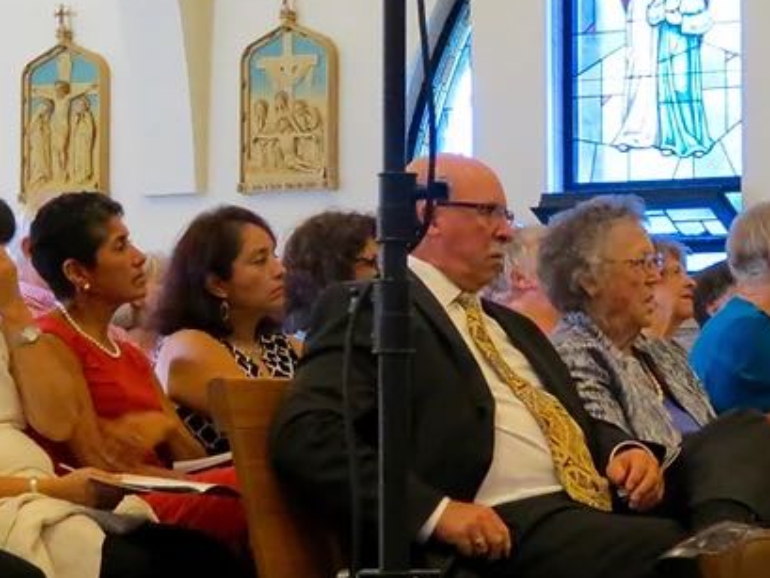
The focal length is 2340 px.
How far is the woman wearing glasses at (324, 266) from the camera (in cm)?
661.7
